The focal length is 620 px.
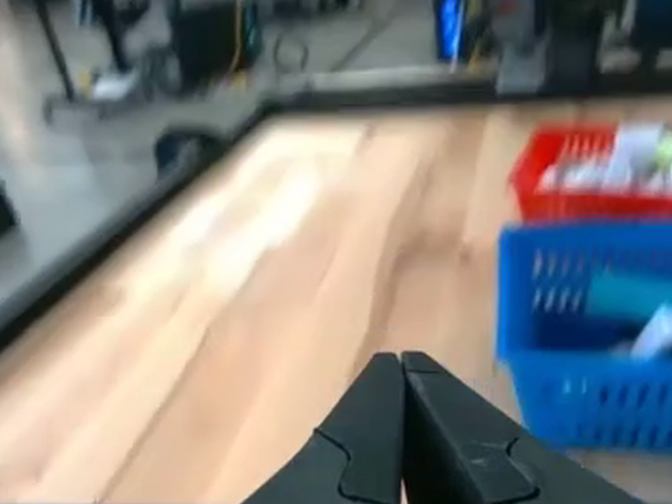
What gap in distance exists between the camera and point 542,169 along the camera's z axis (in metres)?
0.43

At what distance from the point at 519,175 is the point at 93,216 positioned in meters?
2.57

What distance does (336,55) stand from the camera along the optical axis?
13.508 feet

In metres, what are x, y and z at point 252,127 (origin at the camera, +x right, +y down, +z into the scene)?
(-0.099, -0.147, 0.734)

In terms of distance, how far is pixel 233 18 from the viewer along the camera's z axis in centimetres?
383.0

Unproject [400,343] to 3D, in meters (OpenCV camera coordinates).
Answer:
(0.036, 0.052, 0.346)

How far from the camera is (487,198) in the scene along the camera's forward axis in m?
0.49

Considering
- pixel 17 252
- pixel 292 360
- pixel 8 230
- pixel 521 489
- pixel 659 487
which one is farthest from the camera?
pixel 8 230

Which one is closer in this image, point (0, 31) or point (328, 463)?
point (328, 463)

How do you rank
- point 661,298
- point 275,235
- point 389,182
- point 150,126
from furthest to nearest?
point 150,126
point 389,182
point 275,235
point 661,298

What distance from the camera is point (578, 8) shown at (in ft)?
2.05

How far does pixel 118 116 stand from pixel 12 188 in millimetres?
1045

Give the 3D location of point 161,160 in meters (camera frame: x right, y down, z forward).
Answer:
(-0.188, -0.099, 0.666)

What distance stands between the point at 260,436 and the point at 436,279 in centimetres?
16.1

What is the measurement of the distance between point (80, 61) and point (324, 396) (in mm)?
4724

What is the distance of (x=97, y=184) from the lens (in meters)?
3.02

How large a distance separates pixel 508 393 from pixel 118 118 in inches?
159.19

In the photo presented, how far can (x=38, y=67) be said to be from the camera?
18.105 feet

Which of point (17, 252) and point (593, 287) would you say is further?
point (17, 252)

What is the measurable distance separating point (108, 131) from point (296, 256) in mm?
3636

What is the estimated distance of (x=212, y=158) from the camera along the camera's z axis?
2.128 feet

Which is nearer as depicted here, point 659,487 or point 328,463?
point 328,463

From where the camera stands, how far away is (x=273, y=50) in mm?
4456
